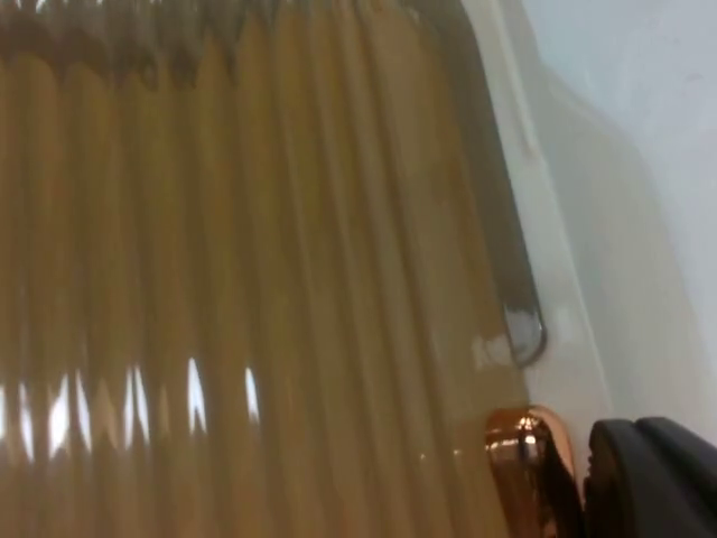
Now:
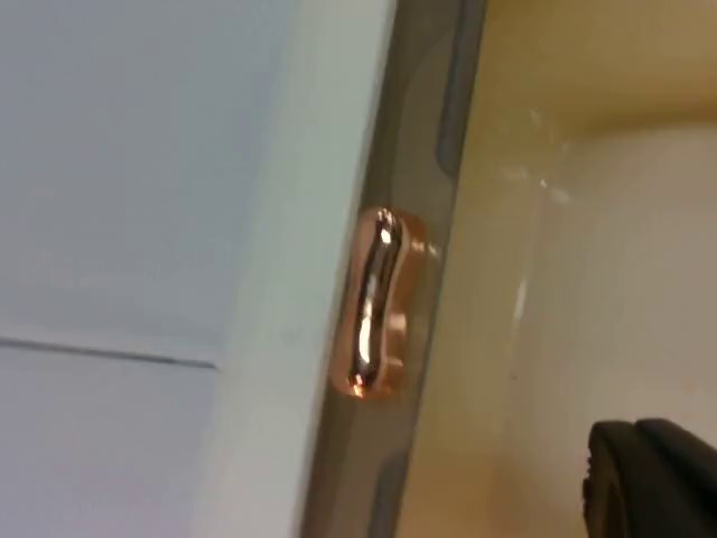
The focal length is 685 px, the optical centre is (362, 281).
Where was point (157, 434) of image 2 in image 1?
out of view
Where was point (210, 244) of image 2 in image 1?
out of view
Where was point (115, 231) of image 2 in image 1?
out of view
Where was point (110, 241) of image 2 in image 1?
out of view
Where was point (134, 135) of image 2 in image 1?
out of view
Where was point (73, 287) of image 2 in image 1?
out of view
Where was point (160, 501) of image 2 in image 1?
out of view
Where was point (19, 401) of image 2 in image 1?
out of view
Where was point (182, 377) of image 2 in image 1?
out of view
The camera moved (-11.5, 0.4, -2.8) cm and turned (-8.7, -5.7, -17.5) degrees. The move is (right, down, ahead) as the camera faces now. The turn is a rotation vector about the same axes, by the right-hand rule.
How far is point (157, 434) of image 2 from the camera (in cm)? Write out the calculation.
Match in image 1: out of view, so can't triangulate
Estimated depth ≈ 45.9 cm
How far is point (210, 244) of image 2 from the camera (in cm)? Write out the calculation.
Match in image 1: out of view, so can't triangulate
Estimated depth ≈ 47.0 cm
